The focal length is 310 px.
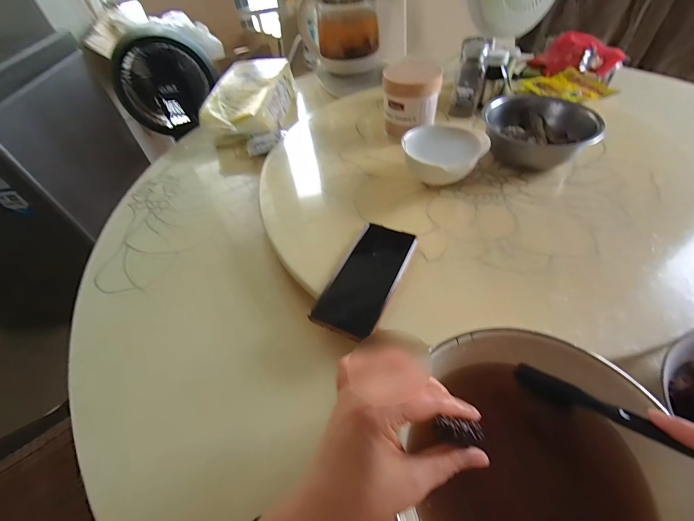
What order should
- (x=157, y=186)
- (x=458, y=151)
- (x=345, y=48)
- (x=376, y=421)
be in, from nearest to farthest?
(x=376, y=421) < (x=458, y=151) < (x=157, y=186) < (x=345, y=48)

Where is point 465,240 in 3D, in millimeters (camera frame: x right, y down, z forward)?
(154, -27, 403)

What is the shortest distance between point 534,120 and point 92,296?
2.355 ft

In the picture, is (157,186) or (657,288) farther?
(157,186)

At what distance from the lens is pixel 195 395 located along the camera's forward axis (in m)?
0.364

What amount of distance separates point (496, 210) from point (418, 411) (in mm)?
333

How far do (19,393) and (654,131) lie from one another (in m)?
2.001

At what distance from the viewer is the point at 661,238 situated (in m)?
0.379

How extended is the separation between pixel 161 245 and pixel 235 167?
21.4 cm

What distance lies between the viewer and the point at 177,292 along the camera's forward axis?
438 mm

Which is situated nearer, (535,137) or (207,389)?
(207,389)

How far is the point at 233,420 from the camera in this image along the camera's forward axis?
35.9cm

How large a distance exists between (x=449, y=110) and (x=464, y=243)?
334 mm

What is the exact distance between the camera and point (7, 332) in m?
1.191

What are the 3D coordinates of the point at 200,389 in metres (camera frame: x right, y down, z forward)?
(-0.175, 0.154, 0.368)

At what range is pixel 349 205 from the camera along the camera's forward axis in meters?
0.463

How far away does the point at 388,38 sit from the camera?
1.004 meters

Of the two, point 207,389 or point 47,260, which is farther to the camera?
point 47,260

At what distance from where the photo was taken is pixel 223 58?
115.5cm

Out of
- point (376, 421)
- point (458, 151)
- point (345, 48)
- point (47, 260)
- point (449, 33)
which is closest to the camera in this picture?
point (376, 421)

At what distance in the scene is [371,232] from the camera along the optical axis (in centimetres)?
40.6

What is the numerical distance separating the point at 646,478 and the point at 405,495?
19.4cm

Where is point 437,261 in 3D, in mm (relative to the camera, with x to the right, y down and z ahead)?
(114, 1, 387)
